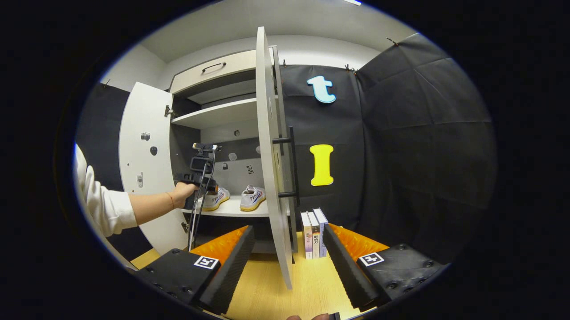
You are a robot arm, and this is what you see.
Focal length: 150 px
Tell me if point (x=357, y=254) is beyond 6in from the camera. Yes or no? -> No.
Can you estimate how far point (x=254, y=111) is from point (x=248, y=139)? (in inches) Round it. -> 8in.
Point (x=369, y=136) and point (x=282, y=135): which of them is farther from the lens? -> Point (x=369, y=136).
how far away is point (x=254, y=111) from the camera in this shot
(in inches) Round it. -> 23in.
